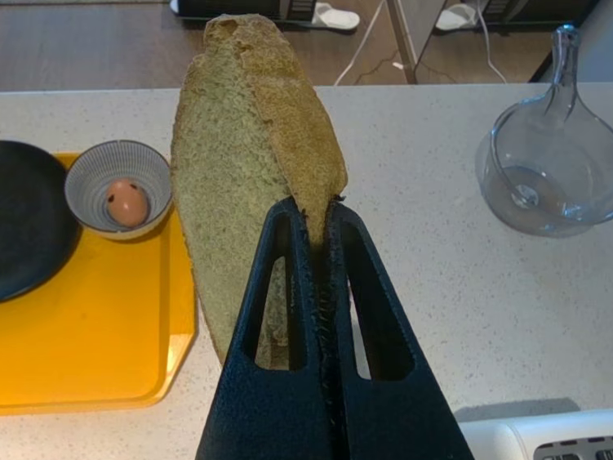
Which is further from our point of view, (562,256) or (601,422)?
(562,256)

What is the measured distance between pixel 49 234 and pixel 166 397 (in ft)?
0.73

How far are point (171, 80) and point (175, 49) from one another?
14.6 cm

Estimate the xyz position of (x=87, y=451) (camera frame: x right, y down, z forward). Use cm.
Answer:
(-21.4, 21.6, 48.9)

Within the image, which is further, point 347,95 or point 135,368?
point 347,95

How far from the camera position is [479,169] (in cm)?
72.1

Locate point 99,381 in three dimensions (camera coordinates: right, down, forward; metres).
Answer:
(-0.212, 0.156, 0.518)

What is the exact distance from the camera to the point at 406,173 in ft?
2.28

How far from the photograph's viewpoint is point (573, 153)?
695 millimetres

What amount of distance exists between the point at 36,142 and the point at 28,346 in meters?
0.26

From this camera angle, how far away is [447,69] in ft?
6.69

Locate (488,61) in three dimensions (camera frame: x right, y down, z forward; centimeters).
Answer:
(69.3, -64.6, 209.3)

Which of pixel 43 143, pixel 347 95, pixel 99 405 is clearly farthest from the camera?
pixel 347 95

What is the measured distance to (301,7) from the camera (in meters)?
1.93

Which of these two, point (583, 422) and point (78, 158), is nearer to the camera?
point (583, 422)

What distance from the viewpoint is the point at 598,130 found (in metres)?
0.67

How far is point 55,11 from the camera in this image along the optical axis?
5.919 ft

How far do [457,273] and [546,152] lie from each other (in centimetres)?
20.4

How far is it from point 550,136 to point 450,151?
12.1 centimetres

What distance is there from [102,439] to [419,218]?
1.449 feet

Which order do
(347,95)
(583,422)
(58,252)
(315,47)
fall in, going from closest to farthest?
(583,422), (58,252), (347,95), (315,47)

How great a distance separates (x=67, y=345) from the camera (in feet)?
1.73

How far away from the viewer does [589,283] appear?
0.67 m
